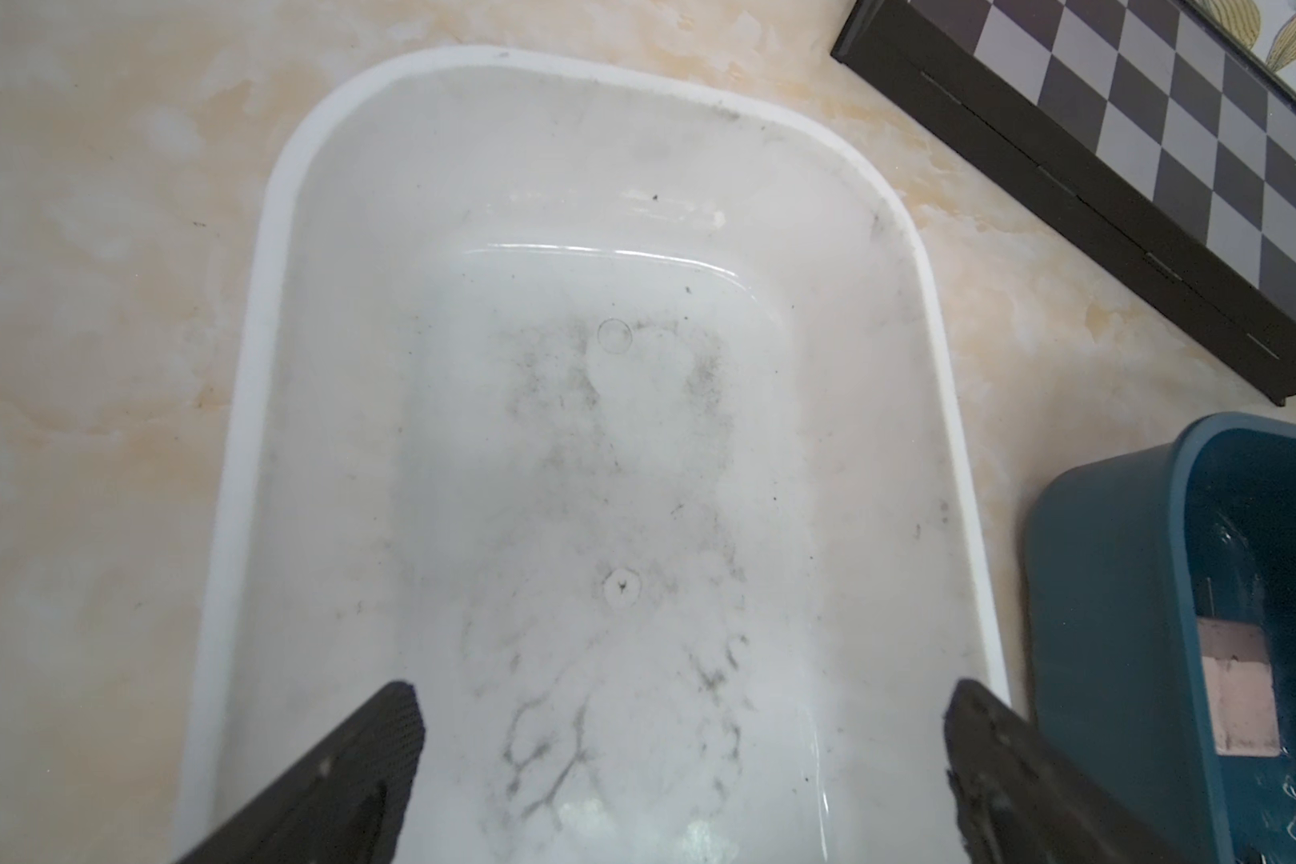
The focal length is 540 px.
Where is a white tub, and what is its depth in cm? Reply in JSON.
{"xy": [506, 191], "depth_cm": 16.8}
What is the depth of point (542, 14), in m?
0.21
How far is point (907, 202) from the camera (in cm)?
25.0
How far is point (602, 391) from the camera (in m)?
0.18
